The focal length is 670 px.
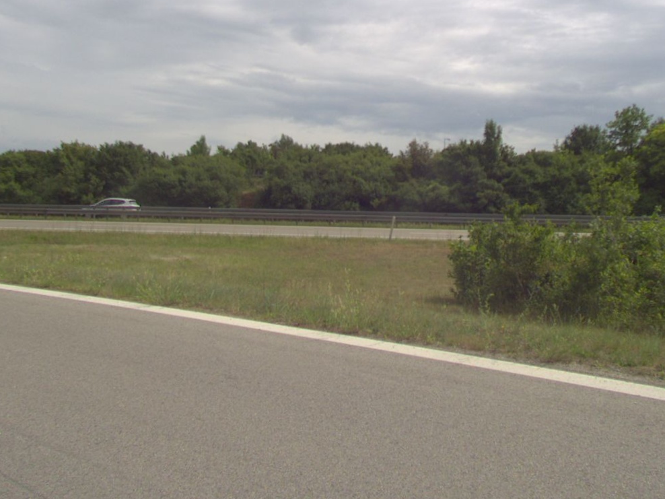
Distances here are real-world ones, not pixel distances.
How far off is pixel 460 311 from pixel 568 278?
8.13 ft

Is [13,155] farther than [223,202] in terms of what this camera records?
Yes

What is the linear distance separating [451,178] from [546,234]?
4826cm

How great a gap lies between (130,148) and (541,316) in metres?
57.8

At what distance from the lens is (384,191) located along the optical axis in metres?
60.9

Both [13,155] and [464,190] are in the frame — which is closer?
[464,190]

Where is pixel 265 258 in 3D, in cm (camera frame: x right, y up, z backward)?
(-230, -29, -2310)

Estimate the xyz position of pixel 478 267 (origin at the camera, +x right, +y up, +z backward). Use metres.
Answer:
(3.52, -0.40, -16.29)

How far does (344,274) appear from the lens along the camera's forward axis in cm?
2092

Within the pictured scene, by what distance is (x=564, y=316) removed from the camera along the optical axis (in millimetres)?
13554

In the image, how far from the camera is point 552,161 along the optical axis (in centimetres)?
6085

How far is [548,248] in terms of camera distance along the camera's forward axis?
14.1 meters

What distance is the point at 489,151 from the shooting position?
202 feet

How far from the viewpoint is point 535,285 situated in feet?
47.2

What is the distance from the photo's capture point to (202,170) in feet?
211

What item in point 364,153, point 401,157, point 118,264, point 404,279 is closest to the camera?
point 118,264

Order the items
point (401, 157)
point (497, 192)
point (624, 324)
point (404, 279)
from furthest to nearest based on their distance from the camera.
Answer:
1. point (401, 157)
2. point (497, 192)
3. point (404, 279)
4. point (624, 324)

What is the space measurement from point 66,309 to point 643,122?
59.7 m

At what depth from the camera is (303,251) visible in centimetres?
2569

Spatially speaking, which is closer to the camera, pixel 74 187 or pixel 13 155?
pixel 74 187

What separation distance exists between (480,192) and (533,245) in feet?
148

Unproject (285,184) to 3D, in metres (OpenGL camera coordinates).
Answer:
(-4.18, 5.59, -59.32)

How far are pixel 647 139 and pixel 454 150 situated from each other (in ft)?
54.5
